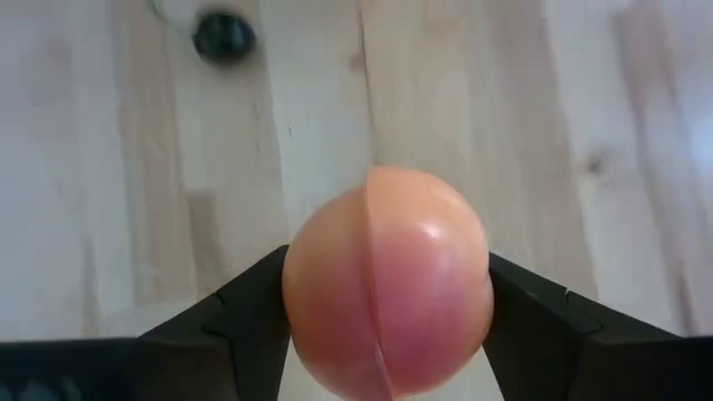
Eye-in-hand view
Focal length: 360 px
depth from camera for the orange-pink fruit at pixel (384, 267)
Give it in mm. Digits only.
73

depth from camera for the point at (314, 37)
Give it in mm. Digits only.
169

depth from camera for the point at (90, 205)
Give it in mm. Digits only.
162

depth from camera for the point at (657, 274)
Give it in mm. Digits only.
166

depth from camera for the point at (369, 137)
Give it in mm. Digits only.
166

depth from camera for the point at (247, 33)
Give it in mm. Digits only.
153

